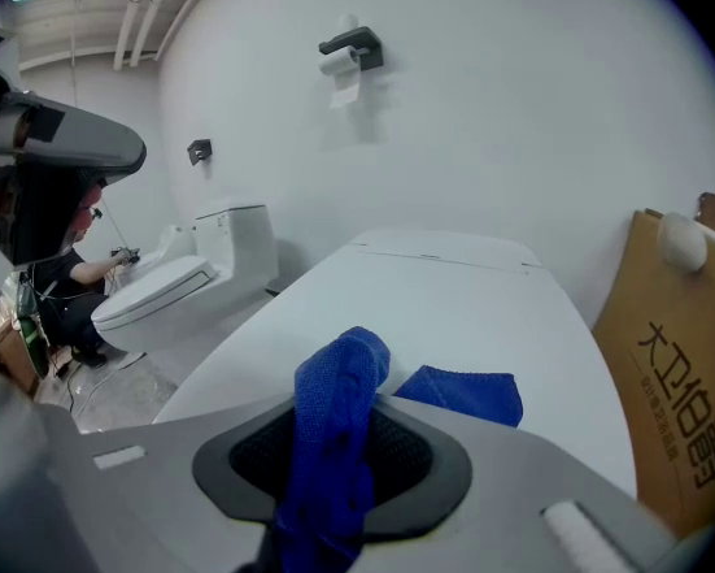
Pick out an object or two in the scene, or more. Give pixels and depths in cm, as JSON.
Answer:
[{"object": "white toilet lid", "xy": [465, 315], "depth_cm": 20.4}, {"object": "blue cloth", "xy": [338, 452], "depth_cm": 7.2}]

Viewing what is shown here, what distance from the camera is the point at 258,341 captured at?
0.591 feet

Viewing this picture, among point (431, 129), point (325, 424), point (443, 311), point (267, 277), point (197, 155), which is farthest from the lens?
point (197, 155)

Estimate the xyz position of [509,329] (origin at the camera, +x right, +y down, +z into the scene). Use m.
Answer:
(0.159, 0.043, 0.178)

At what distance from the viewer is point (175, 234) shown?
1.058m

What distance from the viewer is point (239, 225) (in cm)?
59.9

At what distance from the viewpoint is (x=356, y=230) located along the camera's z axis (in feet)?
2.380

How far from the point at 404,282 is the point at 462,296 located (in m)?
0.079

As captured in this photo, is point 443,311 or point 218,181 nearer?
point 443,311

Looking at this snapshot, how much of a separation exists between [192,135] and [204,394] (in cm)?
184.6

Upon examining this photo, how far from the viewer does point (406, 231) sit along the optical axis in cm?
49.8

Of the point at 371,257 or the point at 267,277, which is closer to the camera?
the point at 371,257

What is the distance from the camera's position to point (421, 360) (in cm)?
15.7

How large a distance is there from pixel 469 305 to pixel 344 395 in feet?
0.636

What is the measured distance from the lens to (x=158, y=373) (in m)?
0.611

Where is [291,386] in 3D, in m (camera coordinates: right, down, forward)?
(-0.051, 0.079, 0.137)

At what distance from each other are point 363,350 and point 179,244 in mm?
1657

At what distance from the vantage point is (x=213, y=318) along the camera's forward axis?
24.03 inches
